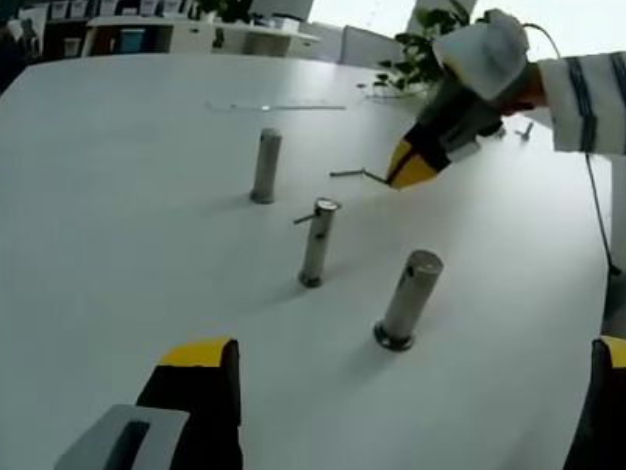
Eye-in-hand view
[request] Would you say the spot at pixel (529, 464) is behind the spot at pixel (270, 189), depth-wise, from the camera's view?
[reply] no
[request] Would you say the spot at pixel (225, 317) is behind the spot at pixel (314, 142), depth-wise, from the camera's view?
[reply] no
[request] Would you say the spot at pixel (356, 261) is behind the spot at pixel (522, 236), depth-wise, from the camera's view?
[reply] no
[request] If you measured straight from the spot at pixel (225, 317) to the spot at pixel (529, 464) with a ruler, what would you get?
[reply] 19.5 centimetres
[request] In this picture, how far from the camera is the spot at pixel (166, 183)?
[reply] 29.5 centimetres
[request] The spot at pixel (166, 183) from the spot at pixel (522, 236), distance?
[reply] 39.6 centimetres
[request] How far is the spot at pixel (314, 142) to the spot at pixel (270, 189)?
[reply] 17.9 centimetres
